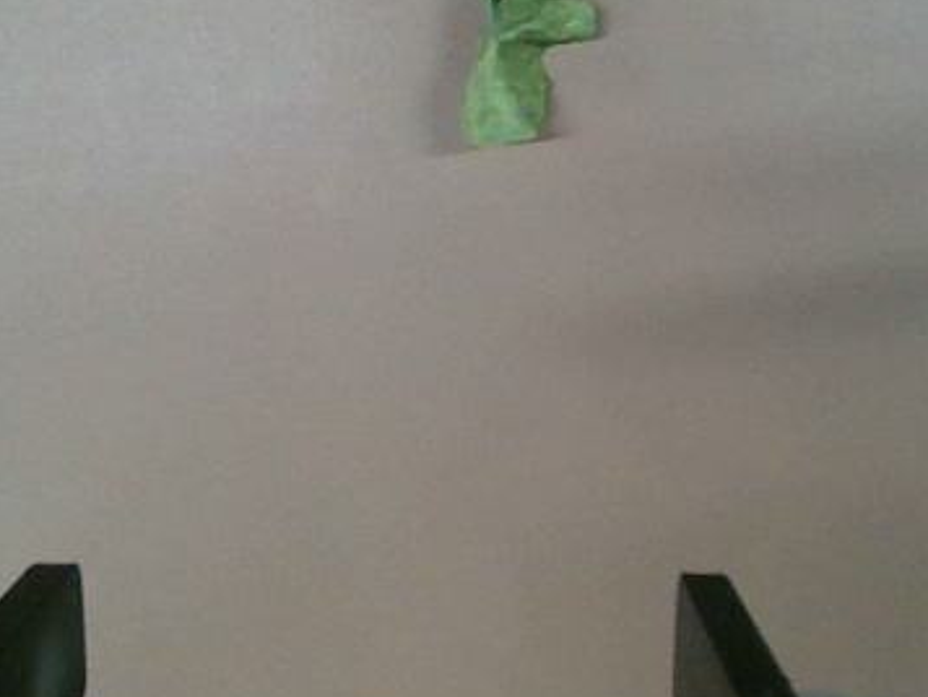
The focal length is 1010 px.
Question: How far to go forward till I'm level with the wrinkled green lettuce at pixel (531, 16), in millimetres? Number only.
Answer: 388

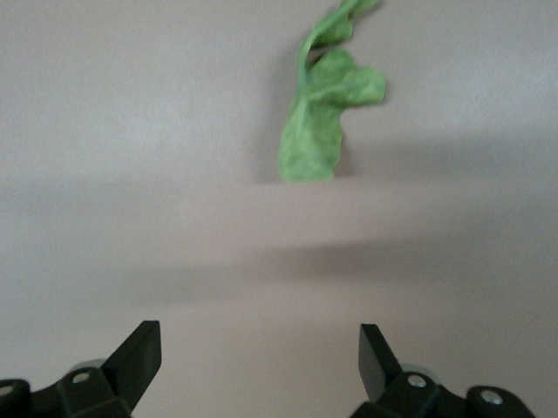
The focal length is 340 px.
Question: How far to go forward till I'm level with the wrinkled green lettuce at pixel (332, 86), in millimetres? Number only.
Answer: 71

